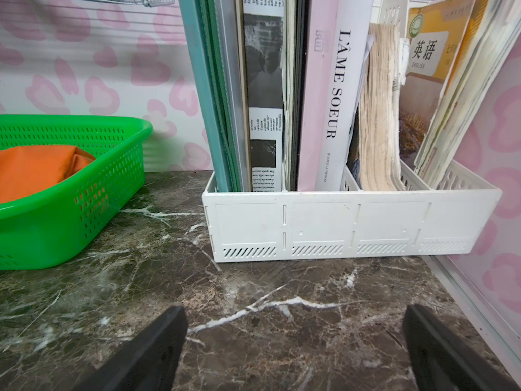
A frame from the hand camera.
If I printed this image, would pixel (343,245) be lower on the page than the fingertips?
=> no
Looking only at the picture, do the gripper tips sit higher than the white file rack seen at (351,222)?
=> no
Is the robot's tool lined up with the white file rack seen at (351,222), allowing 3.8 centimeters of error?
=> no
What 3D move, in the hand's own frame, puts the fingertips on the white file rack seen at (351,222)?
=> right: 6.5 centimeters, down: 5.6 centimeters, forward: 15.0 centimeters
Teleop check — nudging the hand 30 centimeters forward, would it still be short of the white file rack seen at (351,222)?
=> no
